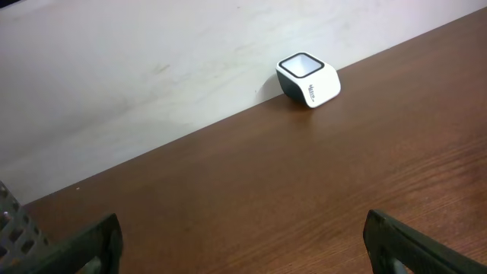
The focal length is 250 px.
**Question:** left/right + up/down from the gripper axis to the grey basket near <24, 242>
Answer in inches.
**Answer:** Shift 11.1 inches left and 7.4 inches down.

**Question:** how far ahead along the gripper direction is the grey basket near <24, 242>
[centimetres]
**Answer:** Roughly 15.1 centimetres.

